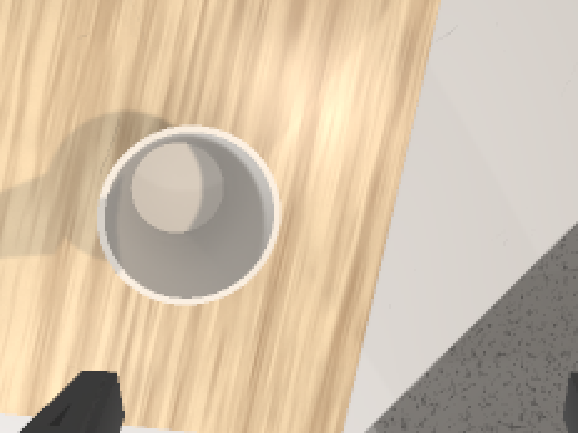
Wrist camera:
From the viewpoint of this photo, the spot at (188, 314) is forty-three centimetres away.
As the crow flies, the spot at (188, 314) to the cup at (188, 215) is six centimetres.
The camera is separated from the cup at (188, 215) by forty-one centimetres.
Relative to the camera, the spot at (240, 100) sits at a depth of forty-one centimetres.
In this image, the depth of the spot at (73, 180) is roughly forty centimetres.
